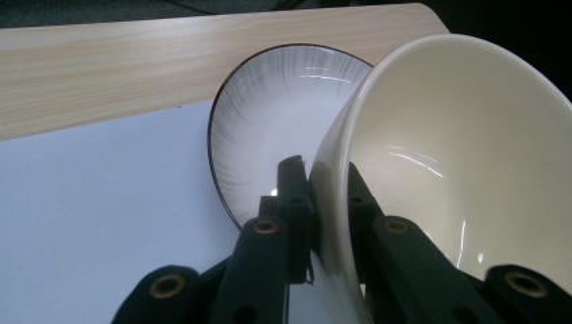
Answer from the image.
If I'm looking through this camera, how far away is the surface at 38,91, in m? A rough figure will do. Digits only.
0.20
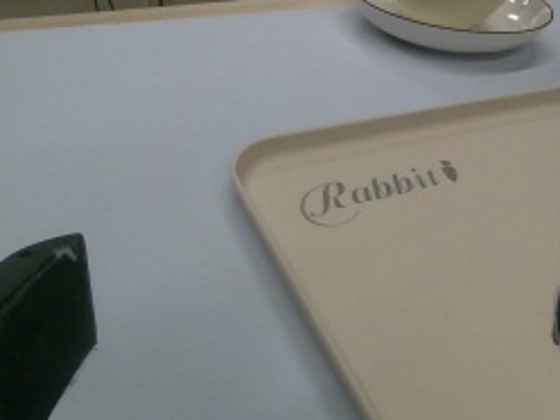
If I'm looking through this camera, how far away is the surface at 409,62, in m? A rough figure will do. Digits only.
0.40
